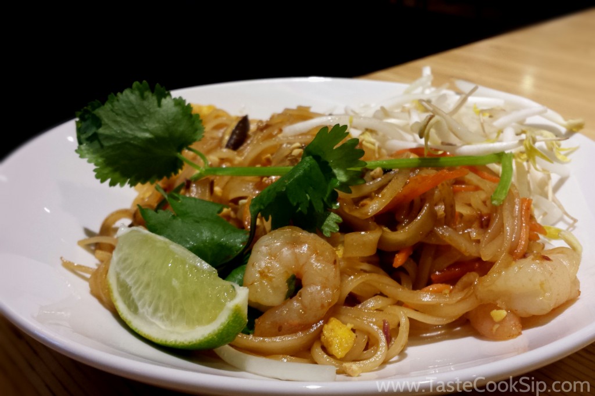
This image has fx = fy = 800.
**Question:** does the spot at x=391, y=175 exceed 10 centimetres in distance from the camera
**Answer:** Yes

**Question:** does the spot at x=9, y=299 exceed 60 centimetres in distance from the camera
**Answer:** No

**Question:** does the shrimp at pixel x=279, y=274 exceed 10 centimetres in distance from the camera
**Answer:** Yes

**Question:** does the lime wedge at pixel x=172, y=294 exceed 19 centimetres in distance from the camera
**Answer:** Yes

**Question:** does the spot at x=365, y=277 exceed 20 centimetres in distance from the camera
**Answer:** Yes

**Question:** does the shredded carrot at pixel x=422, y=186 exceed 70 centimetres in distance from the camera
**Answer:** No

